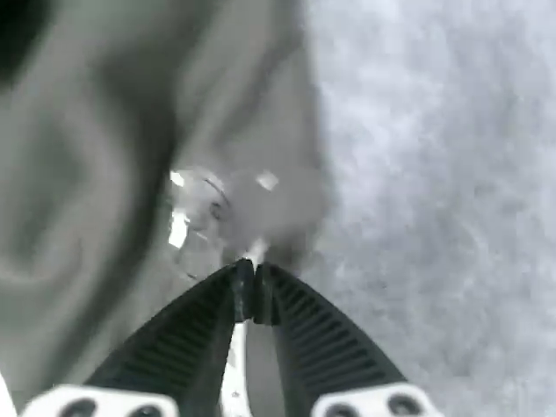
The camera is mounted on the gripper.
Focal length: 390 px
deeper of point 415,336 and the green shirt at 85,129 ... point 415,336
the green shirt at 85,129 to point 291,202 dist ... 6.4 cm
distance camera to point 291,202 ... 12.8 cm
lens-to-point 260,259 distance ... 13.2 cm
estimated depth of point 67,342 ... 13.1 cm
point 346,200 z distance from camera ... 13.5 cm
